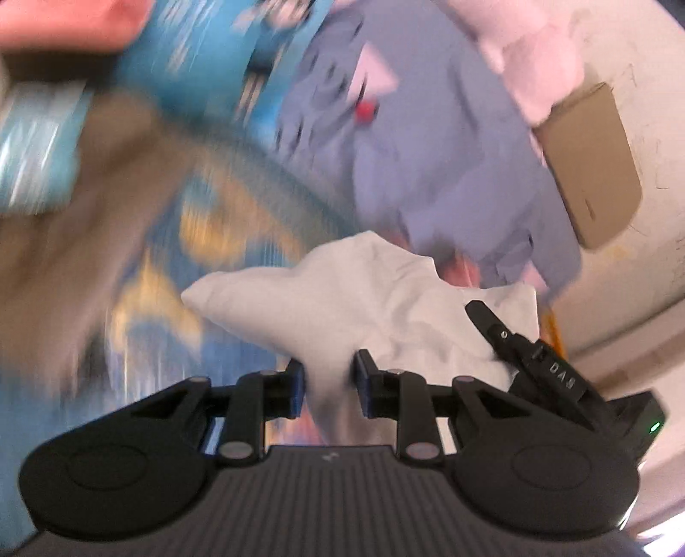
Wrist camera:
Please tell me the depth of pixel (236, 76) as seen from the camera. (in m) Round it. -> 0.39 meters
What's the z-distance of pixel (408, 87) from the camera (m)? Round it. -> 0.50 meters
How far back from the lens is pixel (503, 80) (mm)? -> 474 millimeters
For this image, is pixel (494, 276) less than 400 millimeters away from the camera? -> no
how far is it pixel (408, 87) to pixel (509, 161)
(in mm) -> 255 millimeters
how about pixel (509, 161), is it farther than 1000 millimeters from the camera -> no
